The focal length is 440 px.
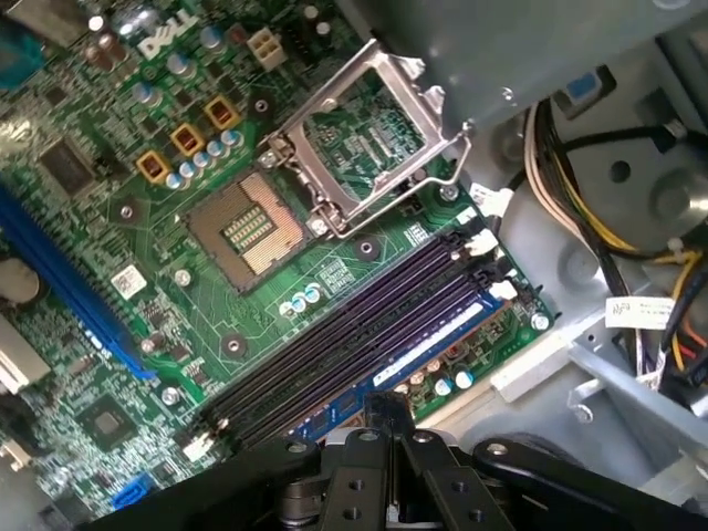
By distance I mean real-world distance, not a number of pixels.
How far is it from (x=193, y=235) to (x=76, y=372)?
0.278ft

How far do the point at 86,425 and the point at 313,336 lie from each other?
0.117 m

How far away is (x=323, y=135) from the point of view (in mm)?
185

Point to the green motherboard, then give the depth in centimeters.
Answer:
(134, 187), 18.8 centimeters

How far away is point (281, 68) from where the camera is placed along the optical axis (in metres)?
0.181

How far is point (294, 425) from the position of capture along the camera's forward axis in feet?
0.641

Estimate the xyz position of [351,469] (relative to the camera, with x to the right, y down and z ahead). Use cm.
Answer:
(-0.1, 4.3, 9.3)

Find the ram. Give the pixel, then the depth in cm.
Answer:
[427, 345], 17.7 cm

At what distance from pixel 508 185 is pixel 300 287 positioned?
102 millimetres

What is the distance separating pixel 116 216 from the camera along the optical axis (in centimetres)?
19.0

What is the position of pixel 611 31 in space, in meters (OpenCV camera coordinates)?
(0.044, -0.041, 0.075)

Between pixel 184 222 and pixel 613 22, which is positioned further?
pixel 184 222

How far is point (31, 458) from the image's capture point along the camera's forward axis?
205mm

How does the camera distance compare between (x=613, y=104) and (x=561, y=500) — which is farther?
(x=613, y=104)

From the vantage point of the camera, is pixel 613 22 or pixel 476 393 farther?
pixel 476 393

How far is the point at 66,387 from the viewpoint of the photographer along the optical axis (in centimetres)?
20.2

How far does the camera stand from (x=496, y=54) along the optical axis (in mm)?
113

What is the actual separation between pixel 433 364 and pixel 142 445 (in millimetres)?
142

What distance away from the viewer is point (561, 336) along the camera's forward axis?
0.680 ft
